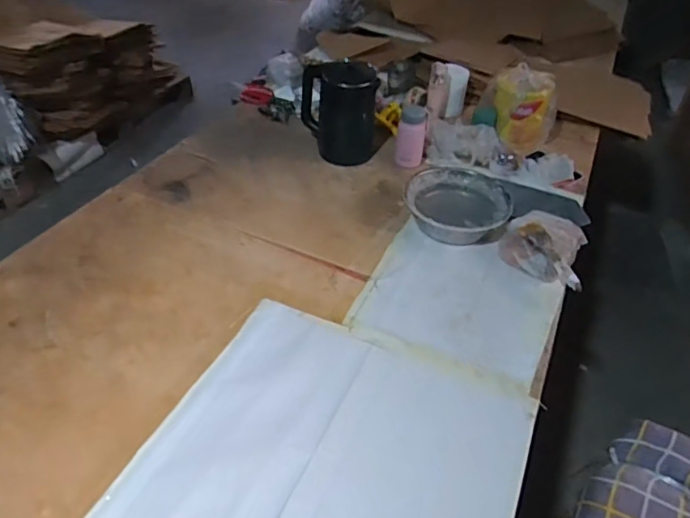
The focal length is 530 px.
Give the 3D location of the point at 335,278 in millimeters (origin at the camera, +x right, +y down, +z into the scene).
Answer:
(-18, 39, 1035)

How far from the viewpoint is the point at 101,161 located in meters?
2.555

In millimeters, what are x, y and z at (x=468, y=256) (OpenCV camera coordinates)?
(264, -6, 1122)

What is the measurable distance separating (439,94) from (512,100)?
198 millimetres

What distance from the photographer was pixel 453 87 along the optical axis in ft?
5.135

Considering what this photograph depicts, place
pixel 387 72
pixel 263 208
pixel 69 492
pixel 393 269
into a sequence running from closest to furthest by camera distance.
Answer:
pixel 69 492
pixel 393 269
pixel 263 208
pixel 387 72

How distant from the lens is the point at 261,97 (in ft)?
5.344

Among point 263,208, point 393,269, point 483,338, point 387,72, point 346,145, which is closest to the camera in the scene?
point 483,338

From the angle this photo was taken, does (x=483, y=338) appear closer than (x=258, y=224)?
Yes

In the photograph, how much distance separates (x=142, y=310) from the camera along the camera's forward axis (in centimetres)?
95.6

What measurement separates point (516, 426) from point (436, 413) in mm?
122

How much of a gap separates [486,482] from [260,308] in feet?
1.556

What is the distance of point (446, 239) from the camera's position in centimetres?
114.3

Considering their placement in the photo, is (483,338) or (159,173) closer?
(483,338)

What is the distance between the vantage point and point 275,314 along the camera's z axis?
37.39 inches

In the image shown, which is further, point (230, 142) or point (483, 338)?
point (230, 142)

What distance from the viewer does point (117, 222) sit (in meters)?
1.129

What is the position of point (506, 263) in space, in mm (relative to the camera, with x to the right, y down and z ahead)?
(337, 9, 1096)

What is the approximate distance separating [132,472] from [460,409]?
19.07 inches

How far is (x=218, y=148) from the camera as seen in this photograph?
1.370m

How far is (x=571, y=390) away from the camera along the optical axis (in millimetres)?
1576

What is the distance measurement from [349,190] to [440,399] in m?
0.612

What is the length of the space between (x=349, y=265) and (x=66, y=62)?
5.954 ft
